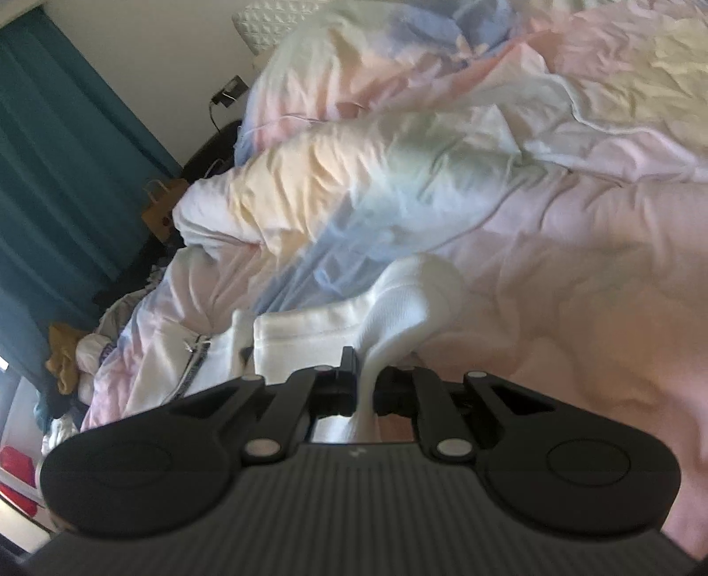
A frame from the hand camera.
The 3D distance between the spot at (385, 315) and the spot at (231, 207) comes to 44 centimeters.
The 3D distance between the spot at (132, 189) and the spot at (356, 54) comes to 154 centimeters.
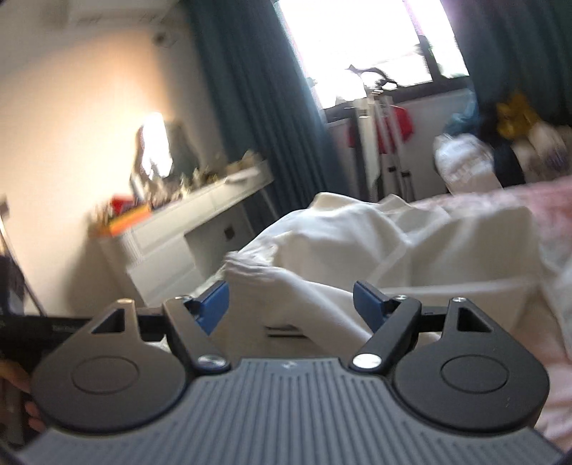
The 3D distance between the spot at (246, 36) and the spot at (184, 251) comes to 153 centimeters.
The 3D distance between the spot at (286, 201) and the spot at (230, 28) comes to 143 centimeters.
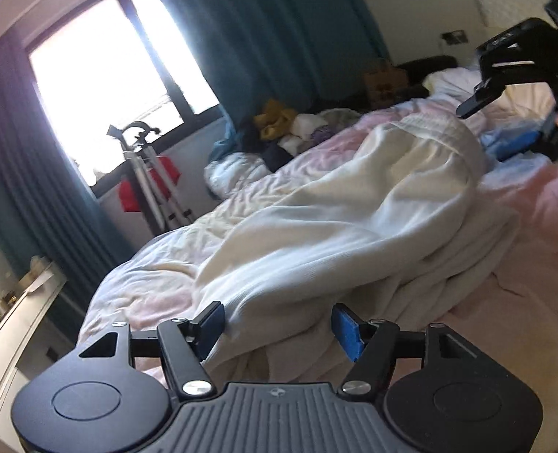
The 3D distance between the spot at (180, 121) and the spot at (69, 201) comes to 87 centimeters.
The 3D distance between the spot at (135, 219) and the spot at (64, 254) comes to 55 centimeters.
